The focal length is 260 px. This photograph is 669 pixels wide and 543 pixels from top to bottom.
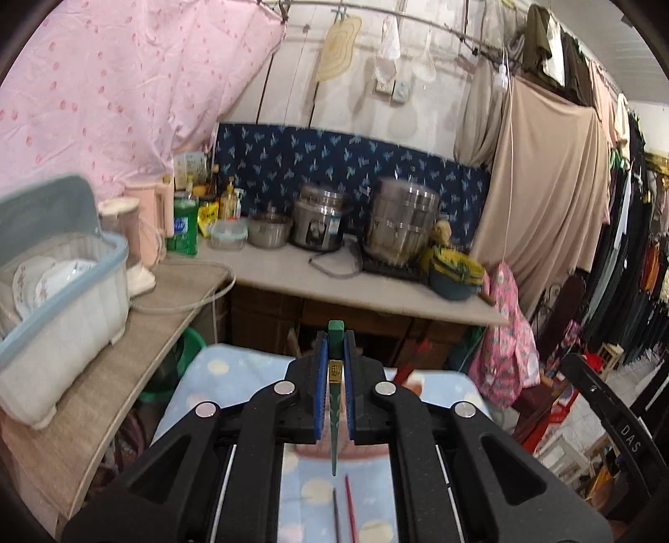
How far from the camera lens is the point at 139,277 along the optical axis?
0.53 metres

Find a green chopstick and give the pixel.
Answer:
(335,422)

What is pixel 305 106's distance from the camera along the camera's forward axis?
3.738 feet

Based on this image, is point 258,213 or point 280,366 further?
point 258,213

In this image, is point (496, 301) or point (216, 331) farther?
point (496, 301)

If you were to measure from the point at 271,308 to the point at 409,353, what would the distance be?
62.3 centimetres

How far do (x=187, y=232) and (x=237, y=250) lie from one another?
8.94 inches

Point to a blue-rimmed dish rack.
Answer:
(67, 292)

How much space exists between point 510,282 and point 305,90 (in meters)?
1.43

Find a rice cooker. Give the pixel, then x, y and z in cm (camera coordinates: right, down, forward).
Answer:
[320, 222], at (-5.8, -19.4, 100.8)

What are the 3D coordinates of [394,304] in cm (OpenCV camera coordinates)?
(19.6, 11.0, 82.5)

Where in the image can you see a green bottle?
[183,228]

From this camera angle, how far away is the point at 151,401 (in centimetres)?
48.7

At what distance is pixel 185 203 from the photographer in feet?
2.41

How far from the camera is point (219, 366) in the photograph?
48.4 centimetres

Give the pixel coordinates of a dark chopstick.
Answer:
(335, 516)

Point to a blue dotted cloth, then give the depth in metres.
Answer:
(234, 372), 0.481 metres

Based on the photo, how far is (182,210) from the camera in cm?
70.4

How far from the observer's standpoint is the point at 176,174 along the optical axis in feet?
3.06

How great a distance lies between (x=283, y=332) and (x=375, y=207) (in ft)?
1.98

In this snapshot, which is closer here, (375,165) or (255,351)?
(255,351)

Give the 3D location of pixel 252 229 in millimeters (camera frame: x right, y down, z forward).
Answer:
(-331, -167, 983)

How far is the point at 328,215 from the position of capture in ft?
3.30
